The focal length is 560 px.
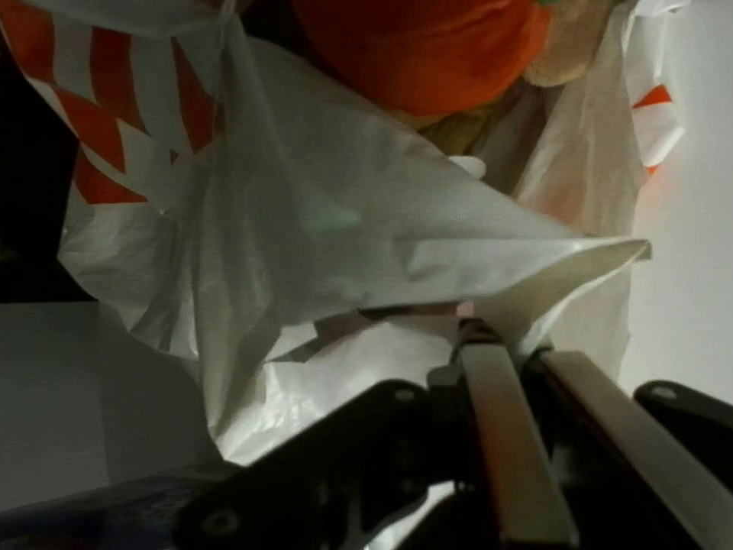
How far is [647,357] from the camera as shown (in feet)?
0.687

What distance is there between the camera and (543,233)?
0.148 m

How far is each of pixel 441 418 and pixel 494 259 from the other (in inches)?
1.90

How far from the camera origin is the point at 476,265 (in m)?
0.148

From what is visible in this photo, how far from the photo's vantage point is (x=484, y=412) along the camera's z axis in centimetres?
10.6

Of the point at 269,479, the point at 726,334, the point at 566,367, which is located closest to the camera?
the point at 269,479

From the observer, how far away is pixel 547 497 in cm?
7.9

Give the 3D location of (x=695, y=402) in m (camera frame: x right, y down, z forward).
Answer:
(0.069, 0.027, 0.115)

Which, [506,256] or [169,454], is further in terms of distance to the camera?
[169,454]

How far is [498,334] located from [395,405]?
4.9 cm

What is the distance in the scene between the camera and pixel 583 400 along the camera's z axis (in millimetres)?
110

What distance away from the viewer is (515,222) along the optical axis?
0.490 feet

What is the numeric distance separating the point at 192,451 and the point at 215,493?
1.121 feet

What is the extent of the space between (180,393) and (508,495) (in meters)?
0.377

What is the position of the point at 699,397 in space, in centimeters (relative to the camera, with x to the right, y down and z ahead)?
(7.2, 2.6, 11.7)

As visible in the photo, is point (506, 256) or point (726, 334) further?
point (726, 334)

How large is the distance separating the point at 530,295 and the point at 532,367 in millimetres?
21

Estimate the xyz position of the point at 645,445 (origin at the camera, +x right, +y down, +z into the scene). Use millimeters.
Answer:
(48, 29, 94)

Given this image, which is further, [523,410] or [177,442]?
[177,442]

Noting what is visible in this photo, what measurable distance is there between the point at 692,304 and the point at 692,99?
2.94 inches

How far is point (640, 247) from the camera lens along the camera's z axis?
146 mm

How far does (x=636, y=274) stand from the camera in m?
0.212

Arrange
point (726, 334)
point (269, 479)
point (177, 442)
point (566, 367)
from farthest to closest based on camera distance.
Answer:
1. point (177, 442)
2. point (726, 334)
3. point (566, 367)
4. point (269, 479)
